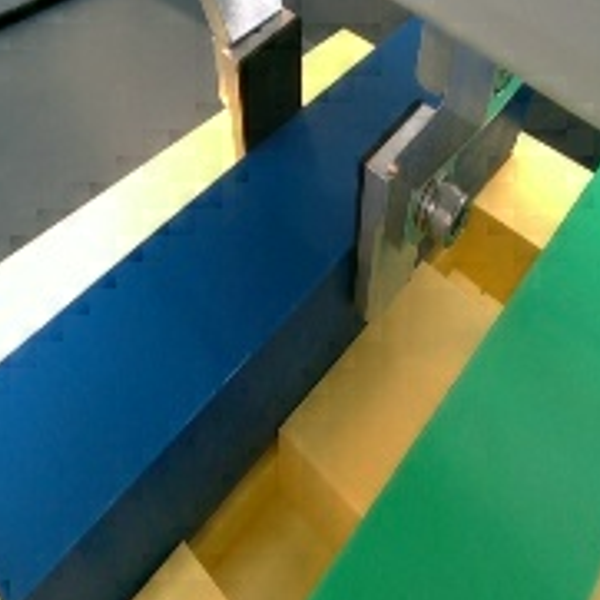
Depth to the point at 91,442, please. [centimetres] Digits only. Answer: 9.6
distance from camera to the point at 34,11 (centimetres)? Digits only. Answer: 37.5
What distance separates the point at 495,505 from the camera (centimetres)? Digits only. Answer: 9.9
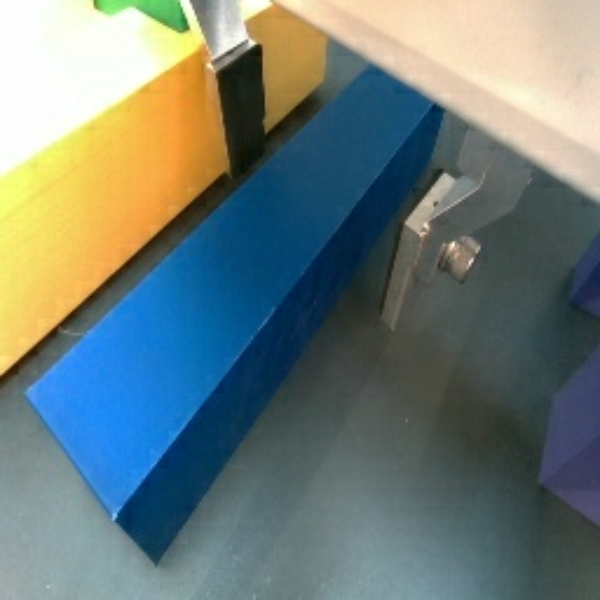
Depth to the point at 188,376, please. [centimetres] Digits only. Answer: 9.5
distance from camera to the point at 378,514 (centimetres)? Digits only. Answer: 11.6
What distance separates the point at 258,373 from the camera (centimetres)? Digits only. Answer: 11.5
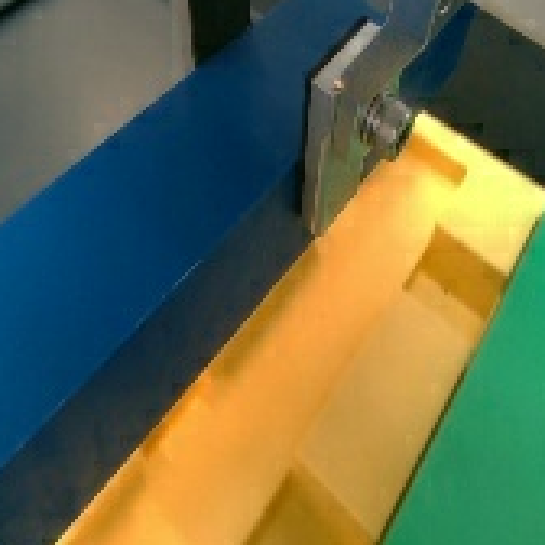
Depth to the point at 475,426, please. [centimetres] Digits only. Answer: 15.2
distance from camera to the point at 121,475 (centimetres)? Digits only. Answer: 17.0
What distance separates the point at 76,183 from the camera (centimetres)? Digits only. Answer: 11.3
